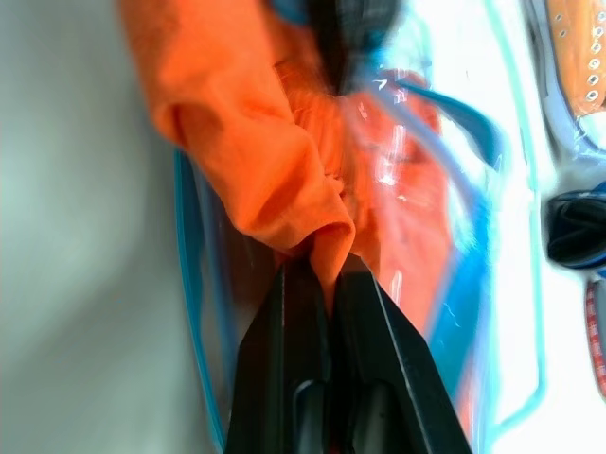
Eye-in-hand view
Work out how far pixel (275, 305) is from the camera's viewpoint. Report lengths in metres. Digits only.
0.067
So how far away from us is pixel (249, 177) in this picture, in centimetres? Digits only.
7.2
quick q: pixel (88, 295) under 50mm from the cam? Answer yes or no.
No
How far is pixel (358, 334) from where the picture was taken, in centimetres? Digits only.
6.4
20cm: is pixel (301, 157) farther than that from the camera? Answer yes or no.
No
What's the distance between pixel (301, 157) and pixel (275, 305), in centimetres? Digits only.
3.3
